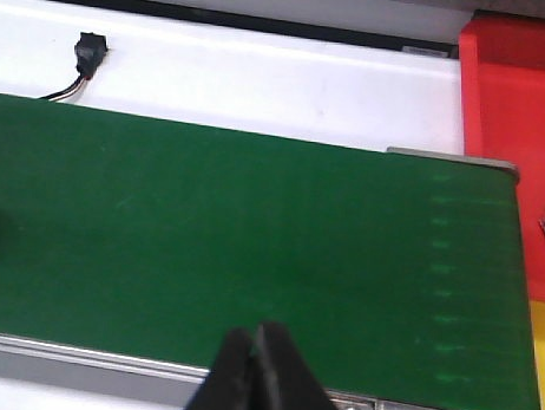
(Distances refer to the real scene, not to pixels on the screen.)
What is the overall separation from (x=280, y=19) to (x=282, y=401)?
46.7 cm

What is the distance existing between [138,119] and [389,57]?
24.5 centimetres

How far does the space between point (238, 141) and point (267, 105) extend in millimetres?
122

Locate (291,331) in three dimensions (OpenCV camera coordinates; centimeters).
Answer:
(0.9, 6.2, 28.4)

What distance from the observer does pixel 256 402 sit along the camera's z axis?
3.39 inches

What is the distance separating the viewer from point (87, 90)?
457 millimetres

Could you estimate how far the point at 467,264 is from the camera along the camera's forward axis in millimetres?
311

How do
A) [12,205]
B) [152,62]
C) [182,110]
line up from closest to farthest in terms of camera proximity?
[12,205] → [182,110] → [152,62]

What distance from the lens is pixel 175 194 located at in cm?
32.3

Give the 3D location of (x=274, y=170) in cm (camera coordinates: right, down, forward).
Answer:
(0.1, -2.0, 33.7)

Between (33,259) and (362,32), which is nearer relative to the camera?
(33,259)

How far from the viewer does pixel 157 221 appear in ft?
1.026

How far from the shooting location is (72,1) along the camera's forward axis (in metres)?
0.515

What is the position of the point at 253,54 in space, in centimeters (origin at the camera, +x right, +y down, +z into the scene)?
(-1.7, -12.6, 49.2)

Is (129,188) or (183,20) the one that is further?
(183,20)

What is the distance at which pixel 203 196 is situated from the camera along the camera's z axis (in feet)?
1.062

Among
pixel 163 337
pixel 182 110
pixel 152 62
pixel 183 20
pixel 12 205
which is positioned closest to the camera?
pixel 163 337

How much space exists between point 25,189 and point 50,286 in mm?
64

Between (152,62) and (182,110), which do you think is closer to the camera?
(182,110)

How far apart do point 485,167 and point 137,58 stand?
0.289 metres

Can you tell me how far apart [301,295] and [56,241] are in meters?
0.131

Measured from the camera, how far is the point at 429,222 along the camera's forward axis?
32.4cm

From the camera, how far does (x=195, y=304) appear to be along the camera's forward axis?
0.288 metres
